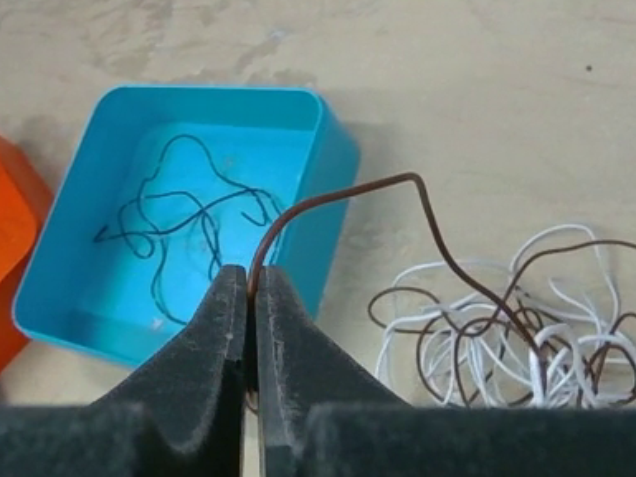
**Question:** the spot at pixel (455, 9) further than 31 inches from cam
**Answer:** Nope.

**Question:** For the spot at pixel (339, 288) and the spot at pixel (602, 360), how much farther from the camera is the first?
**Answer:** 3 inches.

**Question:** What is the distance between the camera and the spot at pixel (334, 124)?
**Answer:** 17 inches.

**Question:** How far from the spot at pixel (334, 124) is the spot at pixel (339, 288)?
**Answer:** 4 inches.

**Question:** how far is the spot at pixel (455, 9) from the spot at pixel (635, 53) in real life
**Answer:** 5 inches.

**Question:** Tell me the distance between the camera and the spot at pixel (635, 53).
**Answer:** 17 inches.

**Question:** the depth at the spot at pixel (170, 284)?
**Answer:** 19 inches.

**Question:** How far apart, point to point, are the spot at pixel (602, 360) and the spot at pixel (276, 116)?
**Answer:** 10 inches.

